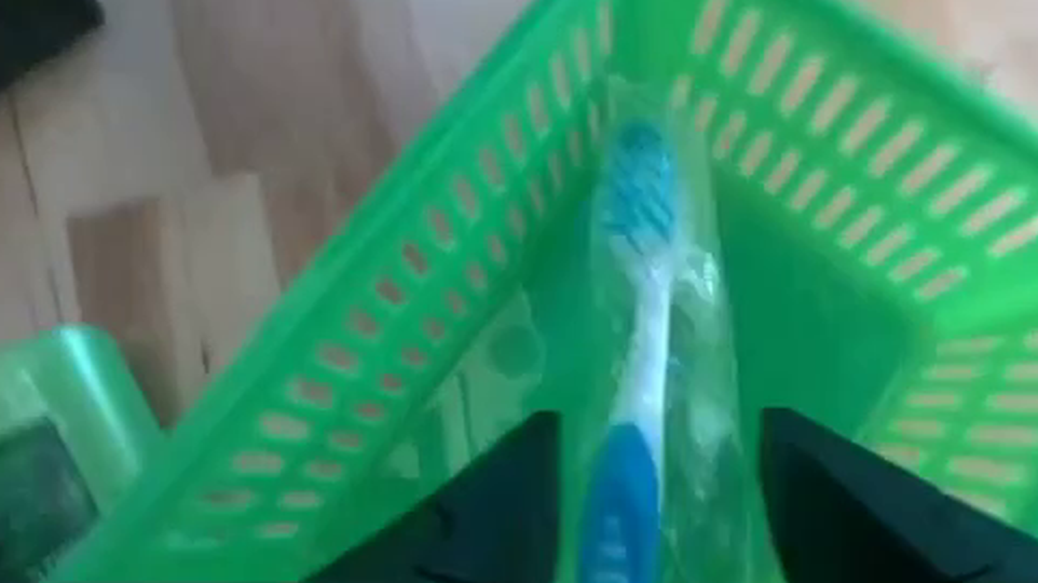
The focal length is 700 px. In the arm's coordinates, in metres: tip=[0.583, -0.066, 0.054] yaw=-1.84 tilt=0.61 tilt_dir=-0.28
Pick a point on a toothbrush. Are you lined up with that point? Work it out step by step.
Toothbrush: pixel (618, 564)
Where the gripper would land, going straight down: (673, 431)
Gap right in the picture ~ -0.009 m
Gap up in the picture ~ -0.019 m
Picture right, in the arm's axes = (cos(yaw), sin(yaw)) = (cos(-1.84), sin(-1.84)) = (-0.266, -0.964)
Picture up, in the arm's axes = (-sin(yaw), cos(yaw)) = (0.964, -0.266)
Move = gap right * picture right + gap up * picture up = -0.009 * (-0.266, -0.964) + (-0.019) * (0.964, -0.266) = (-0.016, 0.014) m
Goal = tip + move = (0.583, -0.066) + (-0.016, 0.014) = (0.567, -0.052) m
Length of the move = sqrt((-0.016)**2 + 0.014**2) = 0.021 m
Lined up (within 0.02 m)? 0.021 >= 0.02, so no
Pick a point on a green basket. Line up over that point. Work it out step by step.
Green basket: pixel (963, 279)
Where the gripper would land, going straight down: (673, 431)
Gap right in the picture ~ 0.063 m
Gap up in the picture ~ 0.033 m
Picture right, in the arm's axes = (cos(yaw), sin(yaw)) = (cos(-1.84), sin(-1.84)) = (-0.266, -0.964)
Picture up, in the arm's axes = (-sin(yaw), cos(yaw)) = (0.964, -0.266)
Move = gap right * picture right + gap up * picture up = 0.063 * (-0.266, -0.964) + 0.033 * (0.964, -0.266) = (0.015, -0.070) m
Goal = tip + move = (0.583, -0.066) + (0.015, -0.070) = (0.598, -0.136) m
Length of the move = sqrt(0.015**2 + (-0.070)**2) = 0.072 m
Already lined up (within 0.02 m)? 0.072 >= 0.02, so no
